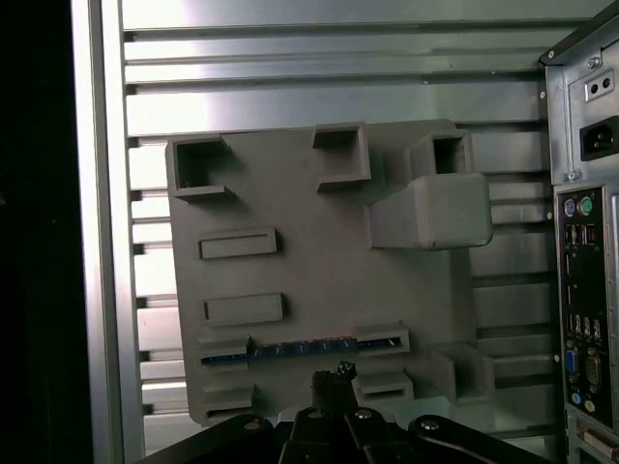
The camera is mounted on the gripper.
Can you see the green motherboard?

no

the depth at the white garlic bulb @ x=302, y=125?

not in view

